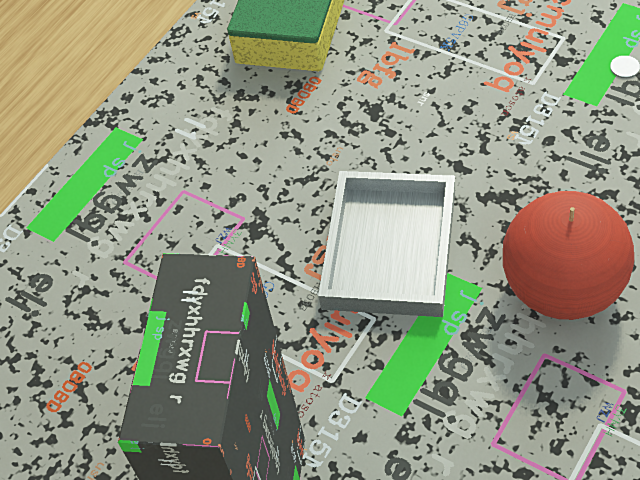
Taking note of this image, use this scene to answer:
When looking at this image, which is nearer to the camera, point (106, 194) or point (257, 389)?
point (257, 389)

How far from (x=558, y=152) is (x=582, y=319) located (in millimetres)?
131

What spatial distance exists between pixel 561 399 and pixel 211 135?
31.1cm

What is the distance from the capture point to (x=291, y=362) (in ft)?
2.32

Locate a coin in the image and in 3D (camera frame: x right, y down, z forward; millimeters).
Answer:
[625,67], at (214, -121, 813)

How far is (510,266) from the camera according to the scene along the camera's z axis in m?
0.68

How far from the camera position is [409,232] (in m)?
0.75

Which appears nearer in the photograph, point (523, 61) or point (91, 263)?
point (91, 263)

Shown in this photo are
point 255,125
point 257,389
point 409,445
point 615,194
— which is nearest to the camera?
point 257,389

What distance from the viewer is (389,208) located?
76.2 centimetres

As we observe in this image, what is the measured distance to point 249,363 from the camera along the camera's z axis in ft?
1.70

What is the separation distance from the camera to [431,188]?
2.499 feet

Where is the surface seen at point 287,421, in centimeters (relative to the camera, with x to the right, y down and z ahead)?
(-1.7, 9.6, 61.6)

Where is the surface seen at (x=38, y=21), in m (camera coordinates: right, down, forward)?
(-0.470, -0.365, 1.936)

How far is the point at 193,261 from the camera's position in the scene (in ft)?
1.72

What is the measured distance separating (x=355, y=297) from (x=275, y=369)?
0.14 m

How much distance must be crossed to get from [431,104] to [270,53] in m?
0.12

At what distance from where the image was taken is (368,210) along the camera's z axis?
0.76m
